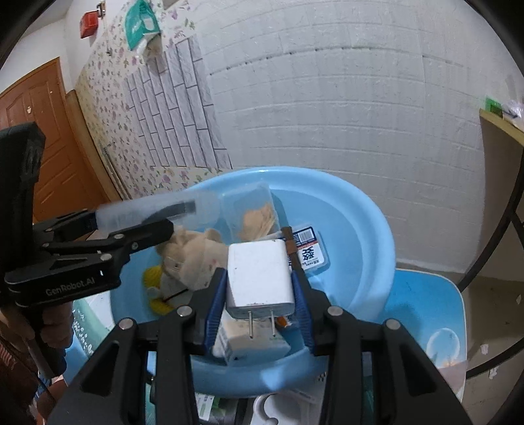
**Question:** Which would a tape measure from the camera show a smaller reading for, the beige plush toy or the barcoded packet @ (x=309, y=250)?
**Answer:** The beige plush toy

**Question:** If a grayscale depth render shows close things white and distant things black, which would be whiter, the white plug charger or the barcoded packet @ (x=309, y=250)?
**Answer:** The white plug charger

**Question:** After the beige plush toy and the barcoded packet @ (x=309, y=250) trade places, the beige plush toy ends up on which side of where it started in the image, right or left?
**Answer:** Right

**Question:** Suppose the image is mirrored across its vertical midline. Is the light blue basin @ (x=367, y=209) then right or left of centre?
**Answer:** Left

